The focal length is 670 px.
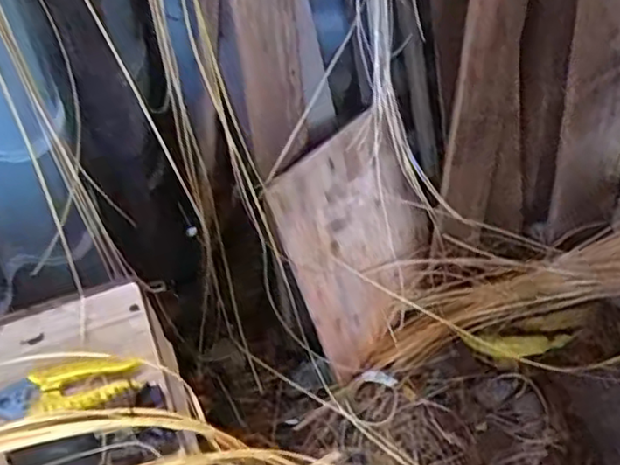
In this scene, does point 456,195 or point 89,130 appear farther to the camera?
point 456,195

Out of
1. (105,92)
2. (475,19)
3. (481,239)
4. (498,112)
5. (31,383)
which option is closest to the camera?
(31,383)

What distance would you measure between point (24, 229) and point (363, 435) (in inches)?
28.33

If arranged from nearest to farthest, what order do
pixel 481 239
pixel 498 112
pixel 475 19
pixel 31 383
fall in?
pixel 31 383 < pixel 475 19 < pixel 498 112 < pixel 481 239

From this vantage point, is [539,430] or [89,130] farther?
[539,430]

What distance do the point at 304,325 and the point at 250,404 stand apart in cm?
21.3

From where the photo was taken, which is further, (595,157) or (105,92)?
(595,157)

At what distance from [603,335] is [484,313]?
0.241 meters

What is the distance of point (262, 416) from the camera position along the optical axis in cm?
131.7

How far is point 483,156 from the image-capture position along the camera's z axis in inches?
50.20

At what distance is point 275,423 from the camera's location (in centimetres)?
130.9

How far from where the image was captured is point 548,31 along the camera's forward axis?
116.0 centimetres

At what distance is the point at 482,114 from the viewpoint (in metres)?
1.207

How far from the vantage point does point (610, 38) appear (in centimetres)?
118.6

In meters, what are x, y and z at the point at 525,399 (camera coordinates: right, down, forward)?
(0.416, 0.324, 1.309)

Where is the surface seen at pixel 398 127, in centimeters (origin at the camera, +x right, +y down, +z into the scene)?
(16.2, -19.4, 123.9)

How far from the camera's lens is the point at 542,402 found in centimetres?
130.0

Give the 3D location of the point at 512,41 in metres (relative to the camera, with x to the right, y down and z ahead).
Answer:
(0.342, -0.324, 1.146)

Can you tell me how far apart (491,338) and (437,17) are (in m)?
0.646

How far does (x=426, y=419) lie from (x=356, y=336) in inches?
8.14

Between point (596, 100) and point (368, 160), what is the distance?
0.432 meters

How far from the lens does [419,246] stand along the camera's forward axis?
1.422m

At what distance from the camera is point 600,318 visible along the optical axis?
138.8 cm
